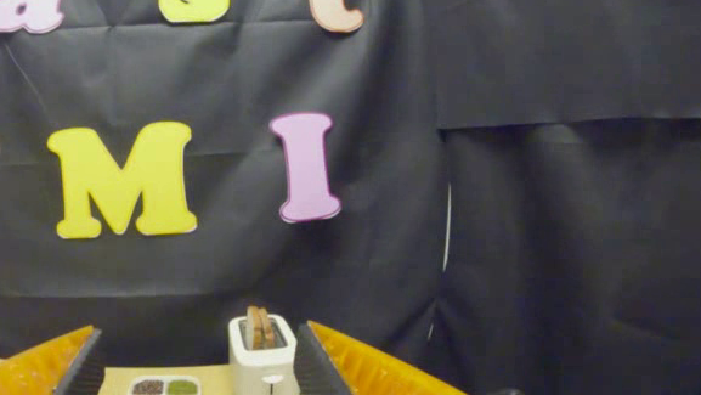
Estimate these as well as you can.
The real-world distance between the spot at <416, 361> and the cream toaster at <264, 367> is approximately 70.6 centimetres.
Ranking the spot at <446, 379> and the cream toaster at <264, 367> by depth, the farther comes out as the spot at <446, 379>.
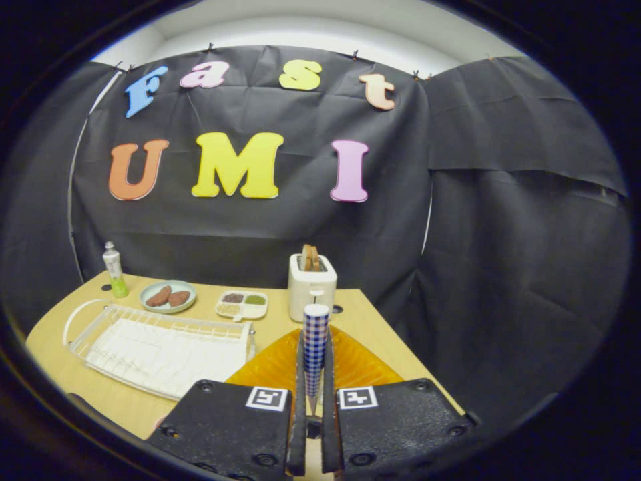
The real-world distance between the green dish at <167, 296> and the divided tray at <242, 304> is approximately 25.6 centimetres.
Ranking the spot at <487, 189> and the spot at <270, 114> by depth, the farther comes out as the spot at <270, 114>.
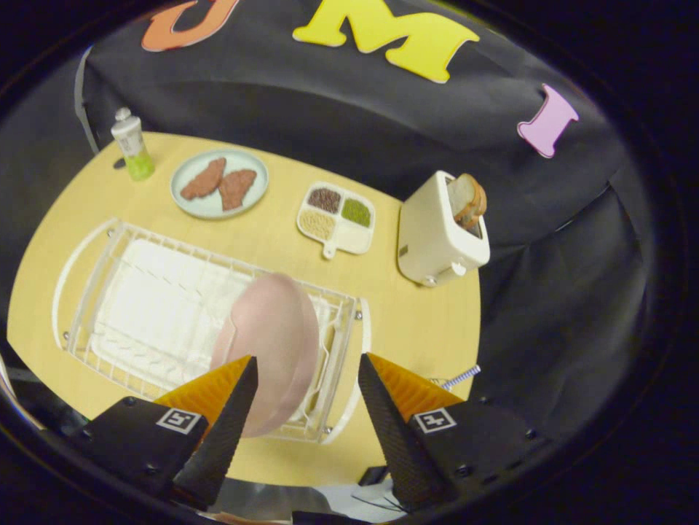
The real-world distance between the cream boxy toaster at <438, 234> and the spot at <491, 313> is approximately 71.2 centimetres.
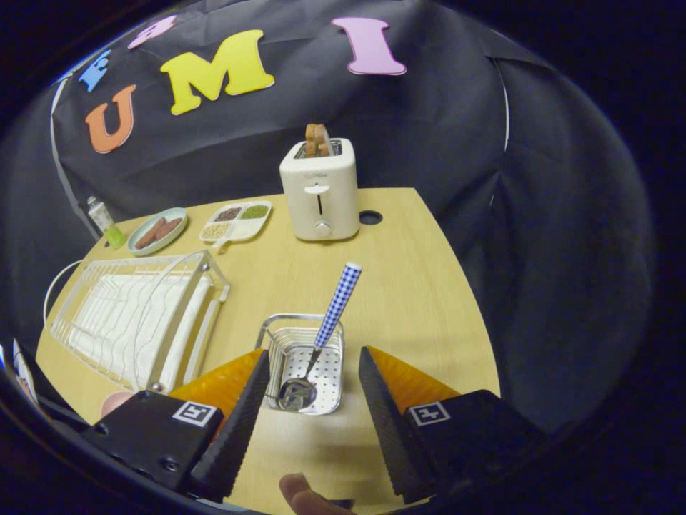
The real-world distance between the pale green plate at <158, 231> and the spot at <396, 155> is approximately 70.6 centimetres.
